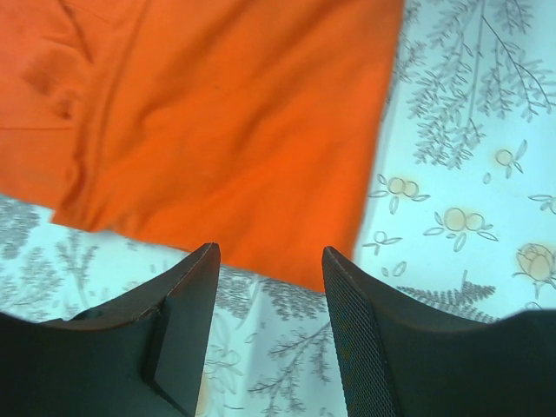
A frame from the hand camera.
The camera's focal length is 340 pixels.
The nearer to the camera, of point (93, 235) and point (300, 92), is point (300, 92).
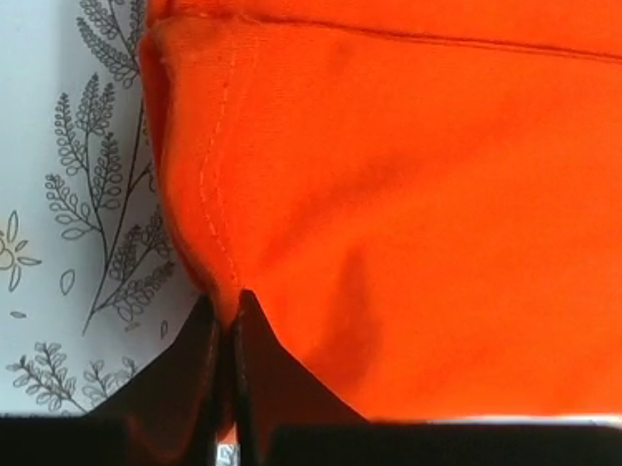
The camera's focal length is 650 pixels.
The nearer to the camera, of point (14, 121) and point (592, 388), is point (14, 121).
